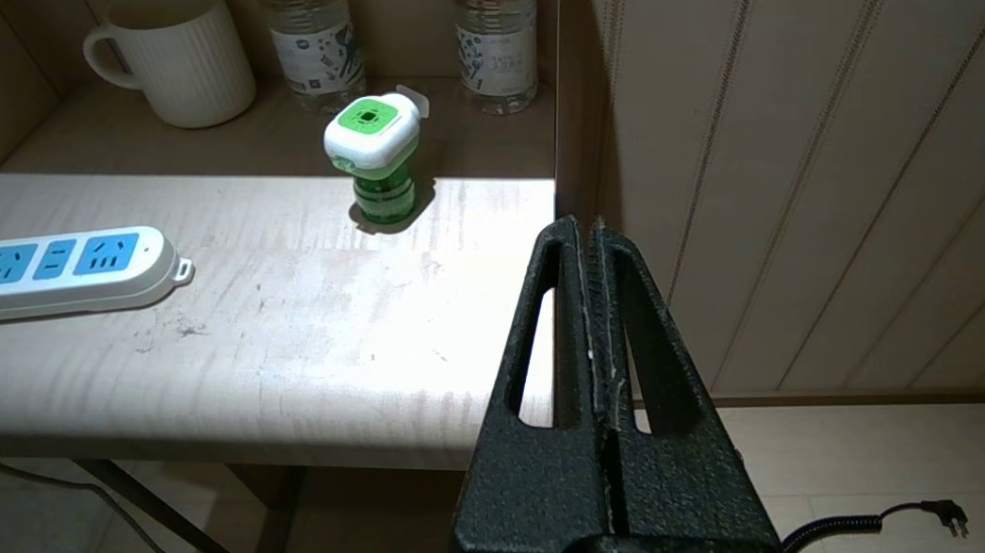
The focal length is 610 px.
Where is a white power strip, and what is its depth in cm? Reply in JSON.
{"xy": [96, 270], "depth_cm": 39.5}
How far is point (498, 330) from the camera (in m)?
0.393
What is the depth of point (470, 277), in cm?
42.5
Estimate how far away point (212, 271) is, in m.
0.433
